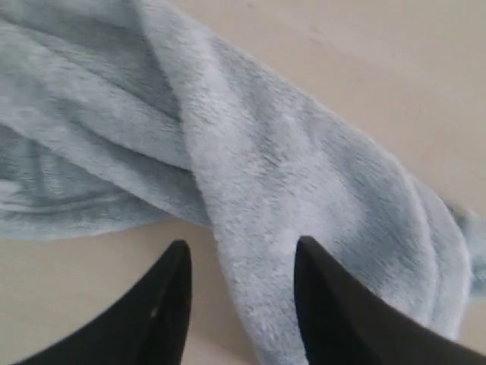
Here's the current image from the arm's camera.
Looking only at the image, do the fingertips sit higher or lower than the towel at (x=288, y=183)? The fingertips are lower in the image.
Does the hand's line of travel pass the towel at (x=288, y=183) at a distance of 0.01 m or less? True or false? false
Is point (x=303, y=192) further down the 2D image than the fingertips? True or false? False.
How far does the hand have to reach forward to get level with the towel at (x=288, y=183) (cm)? About 8.3 cm, forward only.
